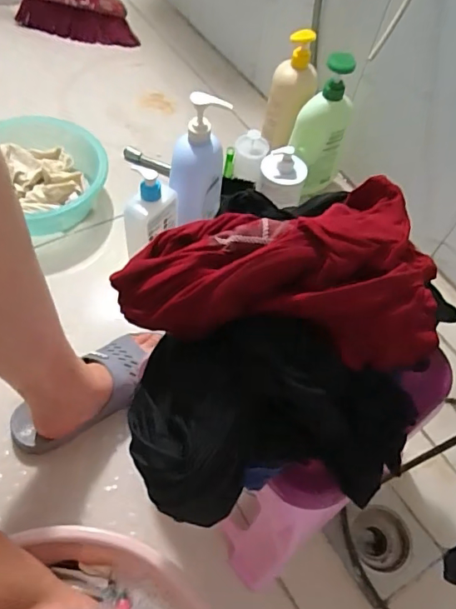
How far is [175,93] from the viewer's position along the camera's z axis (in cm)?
121.4

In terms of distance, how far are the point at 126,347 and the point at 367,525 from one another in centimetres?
43.5

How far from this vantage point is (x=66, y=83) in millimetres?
1199

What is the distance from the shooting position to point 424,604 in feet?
2.031

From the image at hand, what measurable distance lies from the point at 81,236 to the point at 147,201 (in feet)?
0.703

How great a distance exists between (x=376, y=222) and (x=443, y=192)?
59.9 centimetres

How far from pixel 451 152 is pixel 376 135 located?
0.430 feet

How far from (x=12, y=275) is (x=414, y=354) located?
0.331m

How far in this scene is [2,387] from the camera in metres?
0.721

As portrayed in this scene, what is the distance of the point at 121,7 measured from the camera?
1.205 metres

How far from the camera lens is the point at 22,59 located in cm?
122.6

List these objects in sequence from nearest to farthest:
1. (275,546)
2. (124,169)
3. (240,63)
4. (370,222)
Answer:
(370,222) < (275,546) < (124,169) < (240,63)

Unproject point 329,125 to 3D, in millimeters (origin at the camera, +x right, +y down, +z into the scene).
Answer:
(182, -320, 869)

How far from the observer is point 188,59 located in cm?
123.1

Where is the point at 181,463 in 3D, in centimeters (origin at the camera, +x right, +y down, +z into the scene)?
(-2.8, 9.5, 28.7)

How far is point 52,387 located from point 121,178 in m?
0.558

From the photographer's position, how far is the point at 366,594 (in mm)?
625

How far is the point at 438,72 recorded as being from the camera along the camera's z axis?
773 mm

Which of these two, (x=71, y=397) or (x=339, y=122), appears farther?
(x=339, y=122)

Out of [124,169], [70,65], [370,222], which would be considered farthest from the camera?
[70,65]

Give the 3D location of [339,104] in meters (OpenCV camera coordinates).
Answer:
(0.191, -0.344, 0.837)

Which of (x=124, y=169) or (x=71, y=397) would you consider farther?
(x=124, y=169)

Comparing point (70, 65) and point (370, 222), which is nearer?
point (370, 222)
